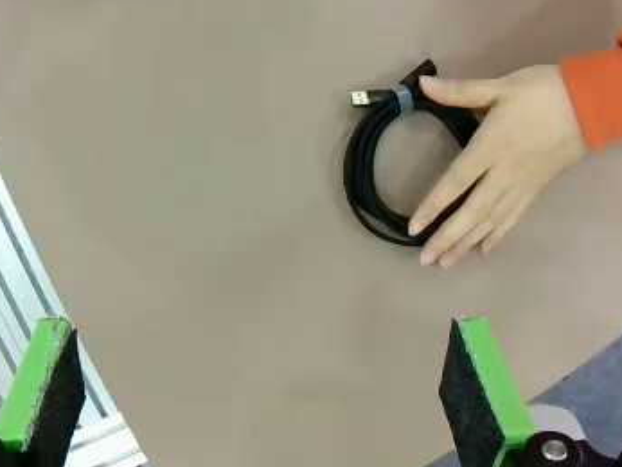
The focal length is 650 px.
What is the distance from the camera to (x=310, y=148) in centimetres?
49.3

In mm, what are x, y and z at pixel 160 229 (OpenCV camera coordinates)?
(-110, -3, 473)

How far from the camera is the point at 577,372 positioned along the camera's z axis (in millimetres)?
1549

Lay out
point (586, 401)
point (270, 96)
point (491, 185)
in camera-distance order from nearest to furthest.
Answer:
point (491, 185) < point (270, 96) < point (586, 401)

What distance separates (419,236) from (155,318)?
0.693 ft

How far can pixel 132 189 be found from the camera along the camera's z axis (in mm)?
467

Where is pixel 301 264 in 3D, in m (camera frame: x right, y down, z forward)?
(-0.007, 0.024, 0.496)

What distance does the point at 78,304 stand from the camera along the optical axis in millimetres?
462

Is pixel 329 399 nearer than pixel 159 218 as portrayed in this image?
No

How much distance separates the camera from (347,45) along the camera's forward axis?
496mm

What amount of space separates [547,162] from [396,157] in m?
0.120

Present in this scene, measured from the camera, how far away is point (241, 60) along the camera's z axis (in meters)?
0.479

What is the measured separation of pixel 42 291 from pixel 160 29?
0.282m

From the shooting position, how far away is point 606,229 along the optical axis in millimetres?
555

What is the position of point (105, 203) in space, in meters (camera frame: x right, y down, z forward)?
(-0.150, -0.021, 0.463)

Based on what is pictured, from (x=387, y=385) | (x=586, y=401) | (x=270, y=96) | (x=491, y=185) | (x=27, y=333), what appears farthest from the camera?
(x=586, y=401)

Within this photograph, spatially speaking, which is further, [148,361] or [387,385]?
[387,385]

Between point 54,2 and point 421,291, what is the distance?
0.364 metres

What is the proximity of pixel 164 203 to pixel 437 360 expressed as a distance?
25.2 cm

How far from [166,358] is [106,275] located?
76 millimetres

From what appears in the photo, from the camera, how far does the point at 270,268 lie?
0.491 metres

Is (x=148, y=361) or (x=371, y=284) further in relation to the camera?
(x=371, y=284)

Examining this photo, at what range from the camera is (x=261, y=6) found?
48.0cm
